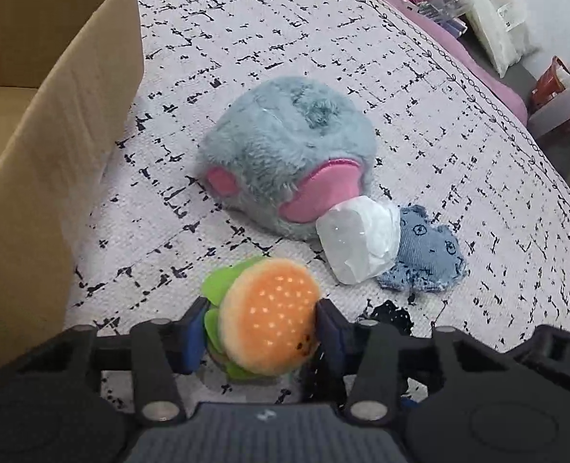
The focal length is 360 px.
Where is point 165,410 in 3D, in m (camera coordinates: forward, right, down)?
(0.060, -0.023, 0.035)

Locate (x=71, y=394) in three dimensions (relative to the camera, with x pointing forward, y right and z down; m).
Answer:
(0.057, -0.043, 0.034)

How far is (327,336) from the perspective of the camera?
0.371 ft

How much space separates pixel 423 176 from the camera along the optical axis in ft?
0.859

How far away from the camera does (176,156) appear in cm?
20.0

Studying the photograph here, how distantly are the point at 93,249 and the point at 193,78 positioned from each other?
0.145 meters

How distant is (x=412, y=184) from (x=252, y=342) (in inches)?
7.35

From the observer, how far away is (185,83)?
0.231 metres

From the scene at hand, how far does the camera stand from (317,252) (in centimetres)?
19.3

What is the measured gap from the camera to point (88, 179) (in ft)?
0.458

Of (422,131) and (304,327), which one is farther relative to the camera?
(422,131)

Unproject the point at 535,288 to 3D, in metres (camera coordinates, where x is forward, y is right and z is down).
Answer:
(0.249, 0.218, 0.050)

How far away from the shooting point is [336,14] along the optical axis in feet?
1.113

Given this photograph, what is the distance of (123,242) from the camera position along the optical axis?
0.167 m

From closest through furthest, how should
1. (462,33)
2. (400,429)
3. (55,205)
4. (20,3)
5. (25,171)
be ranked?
(400,429)
(25,171)
(55,205)
(20,3)
(462,33)

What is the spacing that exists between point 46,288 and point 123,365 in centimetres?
4.8

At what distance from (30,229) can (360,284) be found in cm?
15.9

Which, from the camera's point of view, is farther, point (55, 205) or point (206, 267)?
point (206, 267)

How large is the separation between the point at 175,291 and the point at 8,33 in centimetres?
19.3

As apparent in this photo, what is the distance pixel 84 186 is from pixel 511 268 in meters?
0.301

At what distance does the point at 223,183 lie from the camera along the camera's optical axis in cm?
17.6

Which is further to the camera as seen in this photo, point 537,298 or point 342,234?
point 537,298

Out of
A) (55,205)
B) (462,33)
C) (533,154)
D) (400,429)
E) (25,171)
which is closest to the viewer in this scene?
(400,429)
